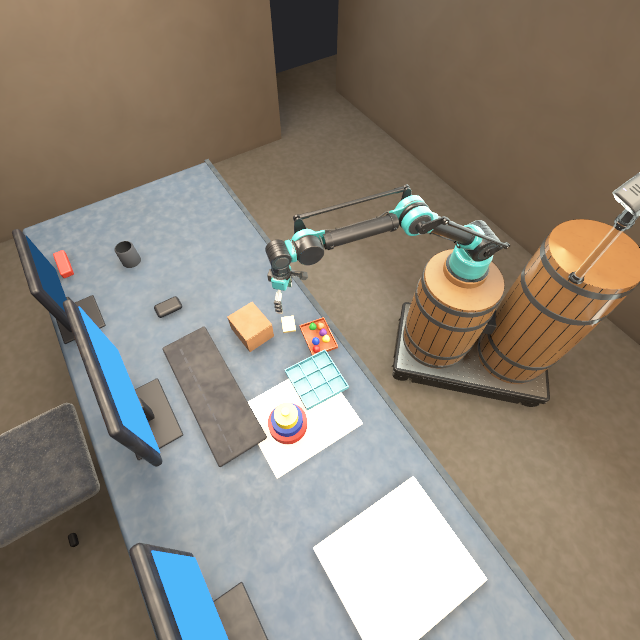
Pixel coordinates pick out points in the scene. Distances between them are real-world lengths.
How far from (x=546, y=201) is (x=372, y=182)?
4.249ft

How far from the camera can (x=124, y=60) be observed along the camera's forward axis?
100.97 inches

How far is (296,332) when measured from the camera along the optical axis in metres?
1.70

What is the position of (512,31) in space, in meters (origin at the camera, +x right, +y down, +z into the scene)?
(1.088, -1.631, 2.309)

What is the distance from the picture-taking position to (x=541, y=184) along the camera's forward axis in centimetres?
259.0

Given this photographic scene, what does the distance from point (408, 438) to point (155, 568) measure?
916 mm

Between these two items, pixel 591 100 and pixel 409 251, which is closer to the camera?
pixel 591 100

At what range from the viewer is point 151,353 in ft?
5.41

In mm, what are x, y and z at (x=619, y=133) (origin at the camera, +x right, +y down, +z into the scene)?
(1527, -951, 2082)

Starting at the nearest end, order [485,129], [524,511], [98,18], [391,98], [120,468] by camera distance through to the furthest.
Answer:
[120,468] < [524,511] < [98,18] < [485,129] < [391,98]

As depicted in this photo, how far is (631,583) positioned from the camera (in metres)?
1.86

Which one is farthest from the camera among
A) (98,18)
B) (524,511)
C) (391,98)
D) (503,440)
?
(391,98)

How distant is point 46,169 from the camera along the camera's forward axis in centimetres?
277.8

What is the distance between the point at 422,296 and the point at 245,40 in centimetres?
231.5

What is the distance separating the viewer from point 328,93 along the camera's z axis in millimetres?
4027

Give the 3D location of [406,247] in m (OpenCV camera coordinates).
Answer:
(0.624, -0.523, 2.946)

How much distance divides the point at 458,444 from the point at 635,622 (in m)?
1.00

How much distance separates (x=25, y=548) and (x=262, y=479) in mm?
1420

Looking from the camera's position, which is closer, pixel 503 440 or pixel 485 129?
pixel 503 440

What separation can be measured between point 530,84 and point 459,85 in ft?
1.80

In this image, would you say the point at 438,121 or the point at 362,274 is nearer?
the point at 362,274

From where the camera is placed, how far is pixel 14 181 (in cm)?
272.5

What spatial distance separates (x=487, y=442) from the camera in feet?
7.21
